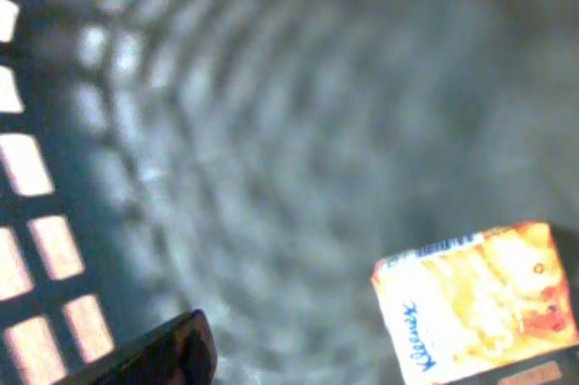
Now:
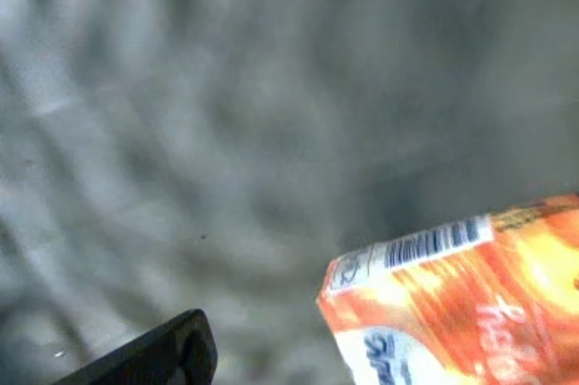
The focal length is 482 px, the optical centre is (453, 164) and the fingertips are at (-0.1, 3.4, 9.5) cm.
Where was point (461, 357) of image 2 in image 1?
[462, 316]
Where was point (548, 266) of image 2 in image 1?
[517, 258]
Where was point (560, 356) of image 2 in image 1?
[524, 317]
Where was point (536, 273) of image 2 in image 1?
[509, 262]
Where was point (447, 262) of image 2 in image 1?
[455, 255]
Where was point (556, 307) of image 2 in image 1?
[521, 284]
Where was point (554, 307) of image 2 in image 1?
[520, 284]
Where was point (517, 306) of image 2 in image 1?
[498, 282]
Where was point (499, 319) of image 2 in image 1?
[486, 291]
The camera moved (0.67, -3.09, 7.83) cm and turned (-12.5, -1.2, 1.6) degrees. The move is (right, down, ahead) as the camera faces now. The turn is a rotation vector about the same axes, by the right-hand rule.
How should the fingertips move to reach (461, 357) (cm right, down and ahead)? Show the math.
In image 1: (462, 316)
Lens distortion: small
With the camera's turn undone = (462, 316) rotated by (12.5, 1.2, -1.6) degrees = (474, 206)
Shift in y = 206 - 357 = -151 px
Pixels from centre = 206 - 164 = 42 px
Depth = (focal length × move down - pixels from centre × move ahead) / shift = (482 × (-3.09) - 42 × 7.83) / (-151) = (-1489.38 - 328.86) / (-151) = -1818.24 / (-151) = 12.0 cm
Right of the camera = (x - centre x) × depth / focal length = (461 - 453) × 12.0 / 482 = 0.2 cm
Down from the camera = (y - centre y) × depth / focal length = (357 - 164) × 12.0 / 482 = 4.8 cm
Offset = (right, down, depth) - fingertips = (0.2, 4.8, 12.0) - (-0.1, 3.4, 9.5) = (0.3, 1.4, 2.5) cm
Would the fingertips close on that exact spot? no
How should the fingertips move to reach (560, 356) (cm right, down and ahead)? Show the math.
In image 1: (524, 317)
Lens distortion: small
With the camera's turn undone = (524, 317) rotated by (12.5, 1.2, -1.6) degrees = (534, 205)
Shift in y = 205 - 356 = -151 px
Pixels from centre = 205 - 164 = 41 px
Depth = (focal length × move down - pixels from centre × move ahead) / shift = (482 × (-3.09) - 41 × 7.83) / (-151) = (-1489.38 - 321.03) / (-151) = -1810.41 / (-151) = 12.0 cm
Right of the camera = (x - centre x) × depth / focal length = (560 - 453) × 12.0 / 482 = 2.7 cm
Down from the camera = (y - centre y) × depth / focal length = (356 - 164) × 12.0 / 482 = 4.8 cm
Offset = (right, down, depth) - fingertips = (2.7, 4.8, 12.0) - (-0.1, 3.4, 9.5) = (2.8, 1.4, 2.5) cm
Would the fingertips close on that exact spot? no
